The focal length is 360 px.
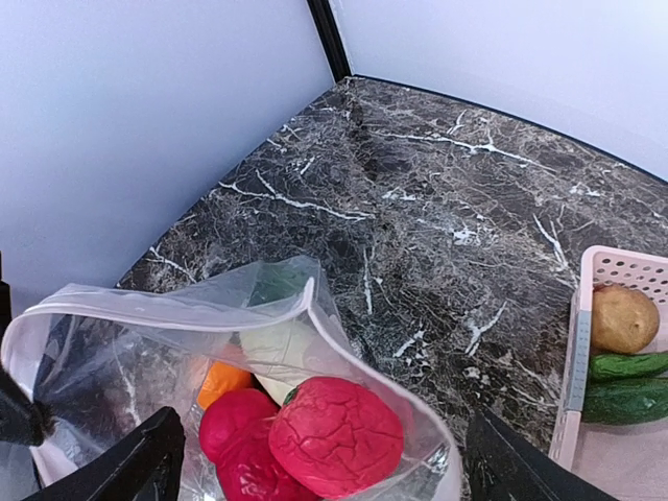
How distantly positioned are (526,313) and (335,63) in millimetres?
616

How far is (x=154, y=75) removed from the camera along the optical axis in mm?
465

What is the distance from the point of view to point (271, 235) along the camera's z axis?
0.479 m

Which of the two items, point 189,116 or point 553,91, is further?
point 189,116

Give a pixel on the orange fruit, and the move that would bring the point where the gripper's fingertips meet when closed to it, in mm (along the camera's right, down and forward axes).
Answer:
(221, 381), offset (-92, 64, 203)

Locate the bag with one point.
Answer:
(116,356)

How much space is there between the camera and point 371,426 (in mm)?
170

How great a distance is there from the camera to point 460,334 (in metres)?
0.330

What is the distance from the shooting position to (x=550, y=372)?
0.278 metres

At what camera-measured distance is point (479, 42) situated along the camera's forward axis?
1.474 ft

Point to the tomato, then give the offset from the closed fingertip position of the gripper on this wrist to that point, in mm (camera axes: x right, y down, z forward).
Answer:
(336, 432), offset (6, 39, 70)

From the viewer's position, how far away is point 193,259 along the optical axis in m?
0.499

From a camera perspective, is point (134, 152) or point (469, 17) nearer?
point (469, 17)

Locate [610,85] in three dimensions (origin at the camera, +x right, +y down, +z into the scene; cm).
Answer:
(38.4, -22.3, 33.7)

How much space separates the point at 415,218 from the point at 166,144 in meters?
0.405

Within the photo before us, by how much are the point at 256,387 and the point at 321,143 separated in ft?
1.311

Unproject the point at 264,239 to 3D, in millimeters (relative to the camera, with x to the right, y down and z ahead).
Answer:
(-81, -16, 478)

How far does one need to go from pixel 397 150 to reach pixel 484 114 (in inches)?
6.35

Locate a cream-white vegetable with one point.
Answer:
[283,350]

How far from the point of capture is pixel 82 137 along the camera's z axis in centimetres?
42.5

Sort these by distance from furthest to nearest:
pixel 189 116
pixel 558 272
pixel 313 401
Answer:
pixel 189 116 > pixel 558 272 > pixel 313 401
